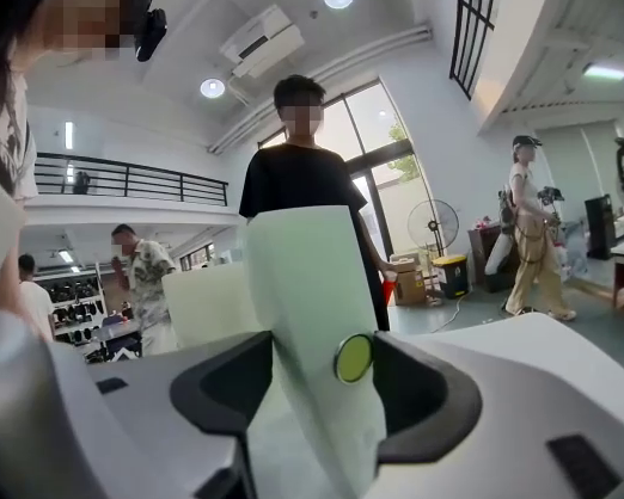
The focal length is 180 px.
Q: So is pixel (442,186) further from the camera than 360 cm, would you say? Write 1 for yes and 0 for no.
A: 0
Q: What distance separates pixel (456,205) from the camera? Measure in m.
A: 2.355 m
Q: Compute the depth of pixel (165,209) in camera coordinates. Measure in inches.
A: 120.5 in
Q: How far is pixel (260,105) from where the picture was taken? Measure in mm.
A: 3465 mm
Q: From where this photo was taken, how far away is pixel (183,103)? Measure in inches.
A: 132.6 in
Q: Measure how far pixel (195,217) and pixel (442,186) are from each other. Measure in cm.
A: 495.7 cm
